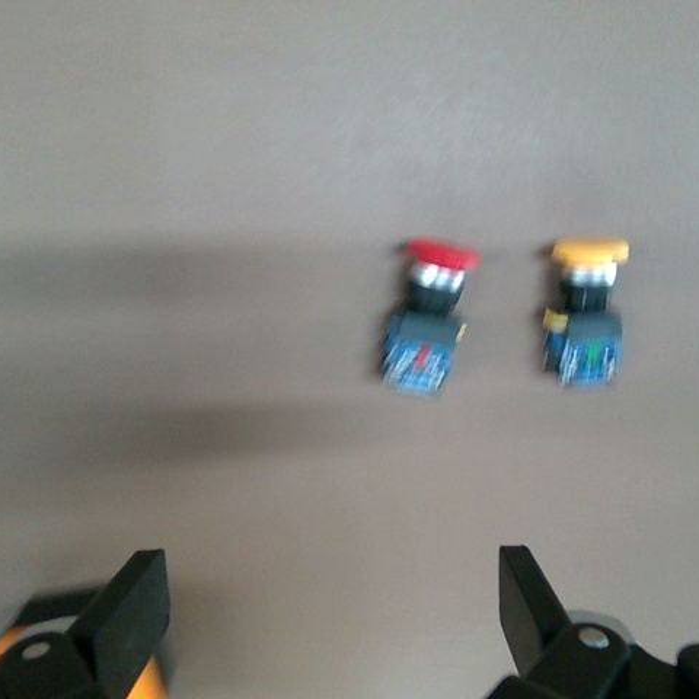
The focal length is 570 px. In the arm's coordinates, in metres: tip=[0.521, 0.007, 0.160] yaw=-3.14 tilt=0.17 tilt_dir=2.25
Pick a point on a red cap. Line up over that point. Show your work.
Red cap: pixel (430, 251)
Going straight down, the gripper lands at: (317, 390)
Error right in the image ≈ 0.057 m
Error up in the image ≈ 0.077 m
Image right, in the arm's axes = (cos(yaw), sin(yaw)) = (cos(-3.14), sin(-3.14)) = (-1.000, -0.002)
Image up, in the arm's axes = (-sin(yaw), cos(yaw)) = (0.002, -1.000)
Move = error right * image right + error up * image up = 0.057 * (-1.000, -0.002) + 0.077 * (0.002, -1.000) = (-0.057, -0.077) m
Target = tip + move = (0.521, 0.007) + (-0.057, -0.077) = (0.464, -0.070) m
Length of the move = sqrt((-0.057)^2 + (-0.077)^2) = 0.096 m
Lined up before moving (within 0.02 m)? 0.096 >= 0.02, so no
